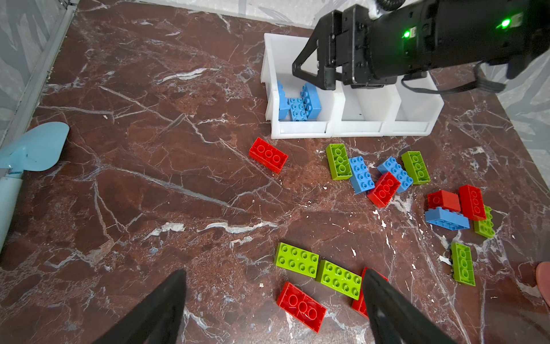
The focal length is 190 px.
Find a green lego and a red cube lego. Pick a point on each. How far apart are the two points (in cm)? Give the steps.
Green lego: pixel (341, 280), depth: about 29.5 cm
Red cube lego: pixel (295, 301), depth: about 26.9 cm
Difference across the image: about 7.4 cm
Depth difference = 29.5 - 26.9 = 2.6 cm
Total distance = sqrt(difference across the image^2 + depth difference^2) = sqrt(7.4^2 + 2.6^2) = 7.8 cm
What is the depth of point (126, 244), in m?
0.273
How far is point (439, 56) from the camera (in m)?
0.161
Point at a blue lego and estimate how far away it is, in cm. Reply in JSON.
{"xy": [442, 218], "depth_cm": 35.8}
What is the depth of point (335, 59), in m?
0.208
